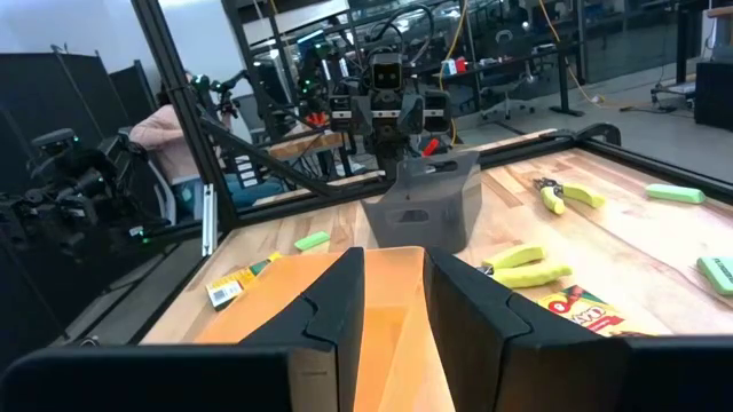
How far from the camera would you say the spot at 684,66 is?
The camera is separated from the spot at 684,66 by 3.70 meters.
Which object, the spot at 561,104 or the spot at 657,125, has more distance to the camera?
As for the spot at 561,104 and the spot at 657,125, the farther away is the spot at 561,104.
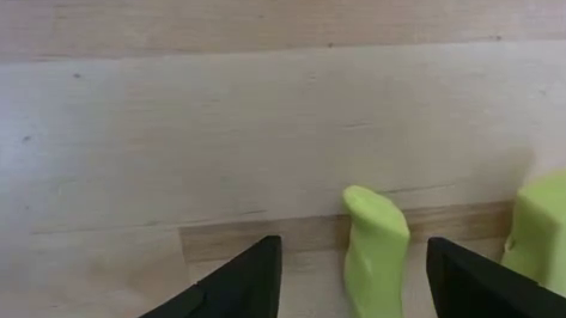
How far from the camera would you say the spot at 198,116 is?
The camera is separated from the spot at 198,116 by 0.10 meters.
